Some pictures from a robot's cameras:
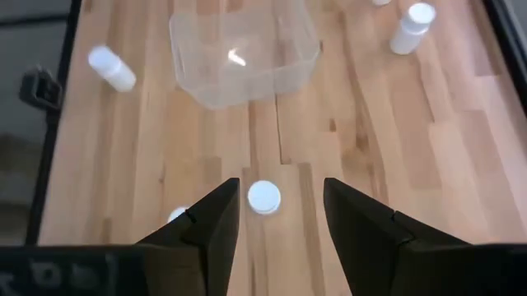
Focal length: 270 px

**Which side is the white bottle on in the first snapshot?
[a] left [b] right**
[b]

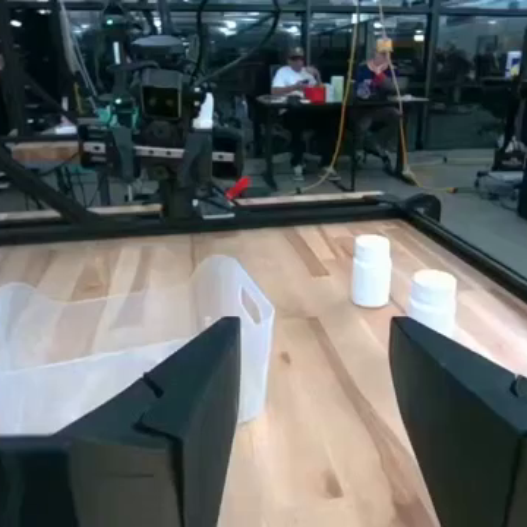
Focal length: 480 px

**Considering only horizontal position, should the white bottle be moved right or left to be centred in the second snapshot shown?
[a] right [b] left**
[b]

